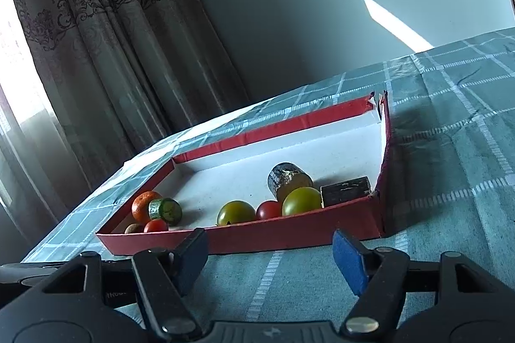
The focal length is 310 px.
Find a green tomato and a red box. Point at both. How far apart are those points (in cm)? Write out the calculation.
Green tomato: at (236, 212), depth ≈ 25.0 cm
Red box: at (337, 142), depth ≈ 34.9 cm
Difference in the image plane ≈ 12.1 cm
Depth difference = 34.9 − 25.0 = 9.9 cm
Total distance = √(difference in the image plane² + depth difference²) = √(12.1² + 9.9²) = 15.6 cm
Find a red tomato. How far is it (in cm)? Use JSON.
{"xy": [270, 208], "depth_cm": 24.7}
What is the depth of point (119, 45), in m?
1.013
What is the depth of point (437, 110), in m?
0.314
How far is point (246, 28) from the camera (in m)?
1.313
